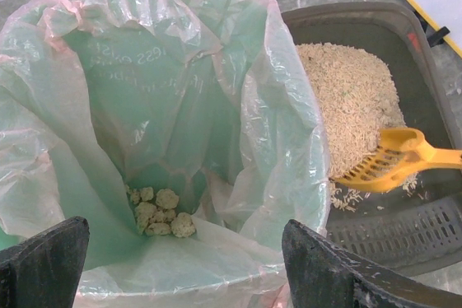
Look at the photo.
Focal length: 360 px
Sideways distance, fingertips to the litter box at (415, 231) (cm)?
Approximately 25.2 cm right.
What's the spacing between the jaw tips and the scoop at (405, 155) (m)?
Approximately 0.346 m.
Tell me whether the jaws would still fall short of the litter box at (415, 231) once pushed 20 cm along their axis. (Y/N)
N
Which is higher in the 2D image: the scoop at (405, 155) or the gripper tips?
In the 2D image, the scoop at (405, 155) appears higher than the gripper tips.
